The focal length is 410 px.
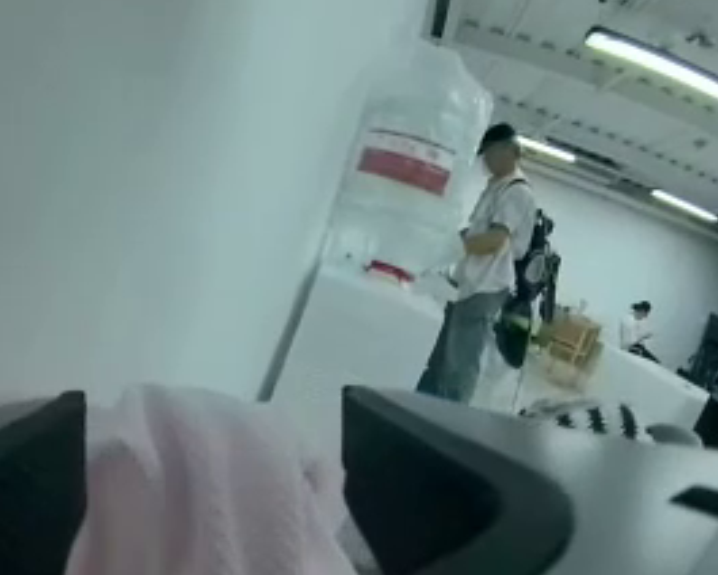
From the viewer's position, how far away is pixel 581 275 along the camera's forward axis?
18.135ft

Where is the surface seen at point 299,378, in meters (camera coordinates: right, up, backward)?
(-0.122, -0.199, -0.902)

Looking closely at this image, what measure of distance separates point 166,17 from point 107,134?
0.07 m

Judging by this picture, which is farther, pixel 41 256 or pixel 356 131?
pixel 356 131

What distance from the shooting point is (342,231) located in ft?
3.01

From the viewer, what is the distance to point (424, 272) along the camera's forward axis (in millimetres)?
960

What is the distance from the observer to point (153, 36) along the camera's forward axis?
14.7 centimetres

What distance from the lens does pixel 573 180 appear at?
17.439 ft

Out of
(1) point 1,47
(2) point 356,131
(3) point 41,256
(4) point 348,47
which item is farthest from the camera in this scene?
(2) point 356,131

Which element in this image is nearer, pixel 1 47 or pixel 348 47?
pixel 1 47

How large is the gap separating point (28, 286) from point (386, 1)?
0.85 metres

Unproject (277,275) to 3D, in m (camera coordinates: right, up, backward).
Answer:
(-0.119, 0.016, -0.613)

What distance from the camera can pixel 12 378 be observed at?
14.6 cm

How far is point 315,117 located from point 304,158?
0.06 m

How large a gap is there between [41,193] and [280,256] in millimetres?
466

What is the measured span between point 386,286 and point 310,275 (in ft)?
0.54

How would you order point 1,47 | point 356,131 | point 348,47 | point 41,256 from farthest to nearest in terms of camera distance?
point 356,131, point 348,47, point 41,256, point 1,47

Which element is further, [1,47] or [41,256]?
[41,256]

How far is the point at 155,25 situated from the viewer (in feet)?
0.48

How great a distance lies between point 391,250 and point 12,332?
81.4cm

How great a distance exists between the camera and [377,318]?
2.881 feet

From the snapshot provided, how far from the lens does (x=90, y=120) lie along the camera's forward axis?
0.435 feet

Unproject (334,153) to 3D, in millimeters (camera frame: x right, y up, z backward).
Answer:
(-35, 233, -701)
